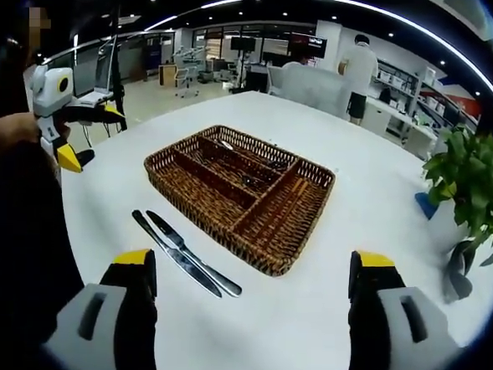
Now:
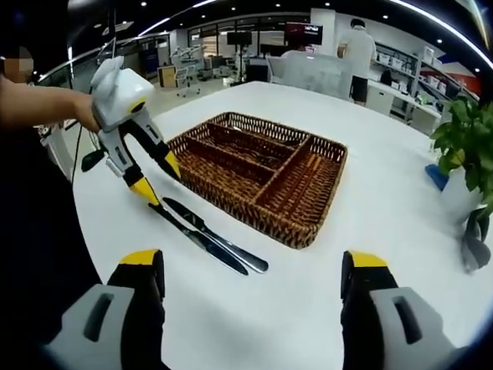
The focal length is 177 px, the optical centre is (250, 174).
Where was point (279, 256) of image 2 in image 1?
[253, 282]
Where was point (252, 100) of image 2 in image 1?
[248, 111]
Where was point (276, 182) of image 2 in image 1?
[258, 207]
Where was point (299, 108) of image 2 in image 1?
[293, 124]
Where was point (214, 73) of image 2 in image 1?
[215, 76]
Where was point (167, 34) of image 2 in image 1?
[173, 32]
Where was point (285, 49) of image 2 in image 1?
[287, 60]
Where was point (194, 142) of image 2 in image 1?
[181, 156]
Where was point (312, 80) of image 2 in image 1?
[310, 93]
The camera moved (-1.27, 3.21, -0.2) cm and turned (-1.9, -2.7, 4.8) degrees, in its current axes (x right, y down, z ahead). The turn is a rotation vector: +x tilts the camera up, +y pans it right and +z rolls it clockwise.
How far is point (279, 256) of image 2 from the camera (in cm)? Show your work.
In image 1: (253, 282)
Lens distortion: too large to triangulate
Depth by eye ~ 23.6 cm
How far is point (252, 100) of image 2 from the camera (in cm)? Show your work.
In image 1: (248, 111)
Lens distortion: small
Corrected for the turn = (248, 111) rotated by (1.9, 2.7, -4.8) degrees = (251, 104)
Disparity in y = 104 - 100 = 4 px, too small to triangulate
Depth by eye ~ 75.5 cm
